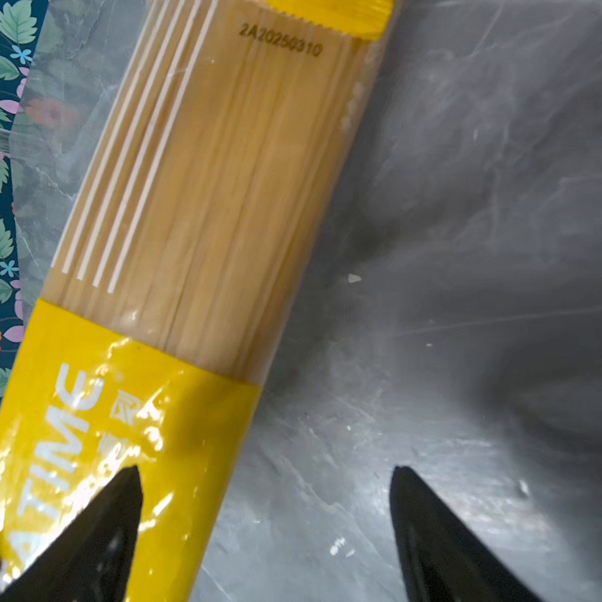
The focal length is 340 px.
Is the yellow wrap @ (170, 432) found on the right side of the jaws from the camera's view? (yes/no)
Answer:
no
